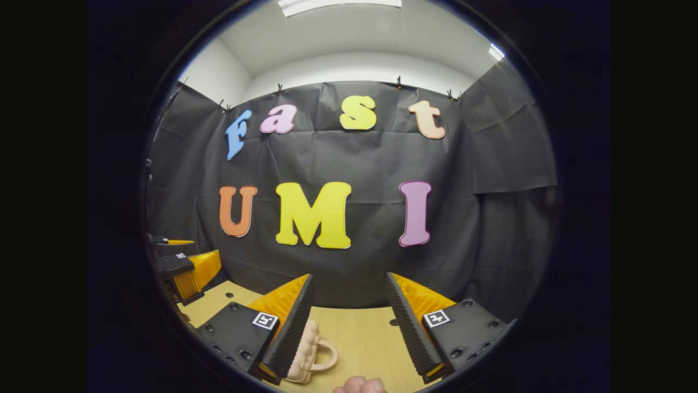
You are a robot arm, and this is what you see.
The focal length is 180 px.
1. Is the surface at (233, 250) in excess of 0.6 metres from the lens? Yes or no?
Yes.
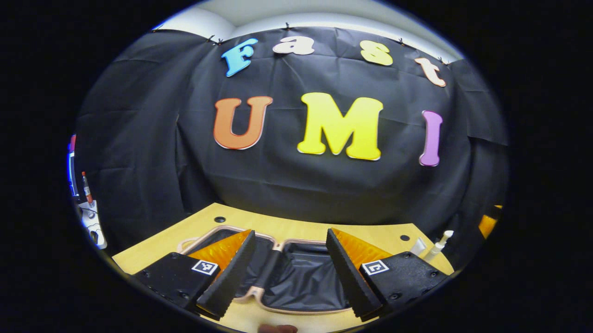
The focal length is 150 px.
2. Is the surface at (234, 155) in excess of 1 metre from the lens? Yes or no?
No.
